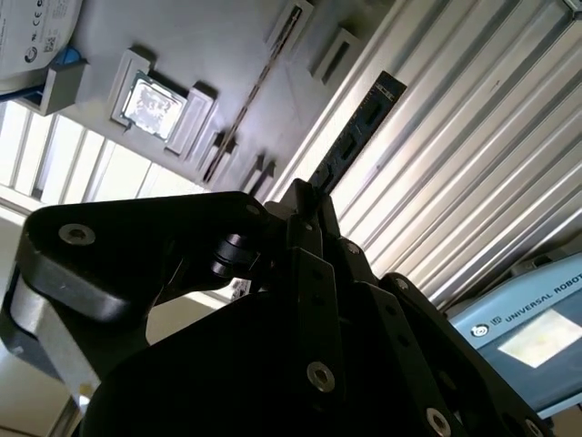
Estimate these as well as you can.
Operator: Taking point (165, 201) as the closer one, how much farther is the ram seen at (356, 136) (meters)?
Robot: 0.045 m.
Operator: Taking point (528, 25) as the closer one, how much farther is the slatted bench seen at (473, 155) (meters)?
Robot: 0.048 m.
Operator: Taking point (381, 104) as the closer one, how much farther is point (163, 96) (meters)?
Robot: 0.119 m.
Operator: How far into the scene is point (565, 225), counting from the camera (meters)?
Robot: 0.328 m.
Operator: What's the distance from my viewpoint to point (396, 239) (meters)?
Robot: 0.336 m.
